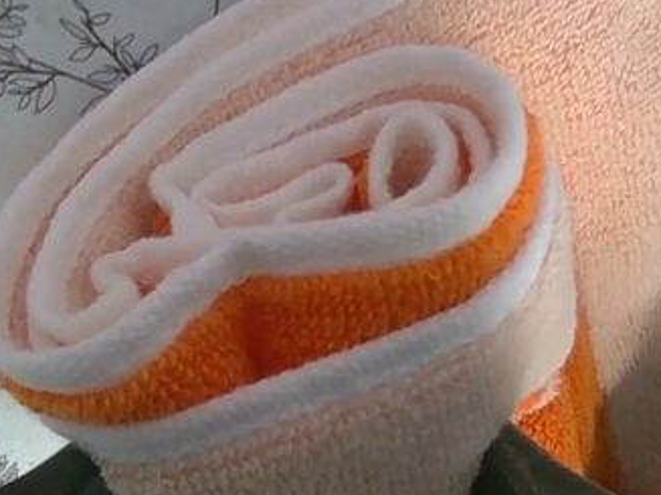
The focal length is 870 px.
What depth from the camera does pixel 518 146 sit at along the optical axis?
4.69 inches

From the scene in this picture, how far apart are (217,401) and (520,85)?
7.5cm

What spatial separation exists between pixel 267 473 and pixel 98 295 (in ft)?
0.11

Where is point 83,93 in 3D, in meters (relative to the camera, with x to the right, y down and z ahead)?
(-0.037, -0.023, 0.133)

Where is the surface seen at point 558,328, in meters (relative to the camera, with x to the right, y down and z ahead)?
(0.035, 0.012, 0.133)

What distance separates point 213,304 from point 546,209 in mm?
48

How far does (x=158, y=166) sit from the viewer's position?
0.12 meters

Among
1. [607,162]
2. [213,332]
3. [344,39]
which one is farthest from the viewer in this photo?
[607,162]

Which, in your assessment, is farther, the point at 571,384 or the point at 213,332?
the point at 571,384

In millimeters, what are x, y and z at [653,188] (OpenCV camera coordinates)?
(61, -11, 166)

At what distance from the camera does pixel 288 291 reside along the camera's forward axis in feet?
0.36

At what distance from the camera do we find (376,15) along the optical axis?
0.13 metres

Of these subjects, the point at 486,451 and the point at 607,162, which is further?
the point at 607,162

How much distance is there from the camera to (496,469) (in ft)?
0.37

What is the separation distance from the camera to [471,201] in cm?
11.3

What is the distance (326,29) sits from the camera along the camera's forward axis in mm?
130

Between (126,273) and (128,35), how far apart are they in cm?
3.9

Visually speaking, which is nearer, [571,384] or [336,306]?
[336,306]

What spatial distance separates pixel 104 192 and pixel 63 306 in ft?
0.06

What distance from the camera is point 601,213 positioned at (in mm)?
164

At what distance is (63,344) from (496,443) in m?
0.06

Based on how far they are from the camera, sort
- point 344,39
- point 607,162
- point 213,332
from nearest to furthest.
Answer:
point 213,332, point 344,39, point 607,162

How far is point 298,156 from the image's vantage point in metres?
0.12
